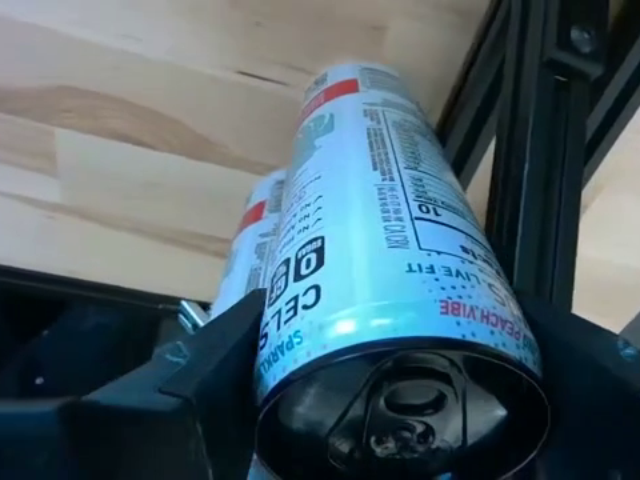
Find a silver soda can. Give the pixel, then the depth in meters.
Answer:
[383,268], 0.078 meters

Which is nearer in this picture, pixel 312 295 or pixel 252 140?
pixel 312 295

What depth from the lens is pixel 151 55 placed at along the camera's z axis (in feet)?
0.620

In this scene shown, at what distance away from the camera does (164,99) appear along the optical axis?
200 millimetres

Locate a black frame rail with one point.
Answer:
(550, 122)

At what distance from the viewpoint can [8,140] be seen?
21.5 centimetres

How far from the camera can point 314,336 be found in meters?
0.073

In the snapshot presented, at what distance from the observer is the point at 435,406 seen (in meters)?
0.077

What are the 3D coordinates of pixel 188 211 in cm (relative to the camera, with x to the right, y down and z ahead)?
(-6.9, -1.5, 23.6)

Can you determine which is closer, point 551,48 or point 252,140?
point 551,48

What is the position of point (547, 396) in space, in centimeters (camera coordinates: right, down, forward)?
(4.0, 2.8, 7.3)

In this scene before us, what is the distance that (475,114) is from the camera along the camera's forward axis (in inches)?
7.15

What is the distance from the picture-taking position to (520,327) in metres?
0.077

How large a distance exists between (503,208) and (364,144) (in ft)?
0.152

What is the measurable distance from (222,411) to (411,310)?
36 millimetres

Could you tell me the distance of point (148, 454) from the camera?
0.053m

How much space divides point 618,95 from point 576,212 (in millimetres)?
90

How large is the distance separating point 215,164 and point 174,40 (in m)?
0.058

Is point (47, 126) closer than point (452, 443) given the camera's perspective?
No
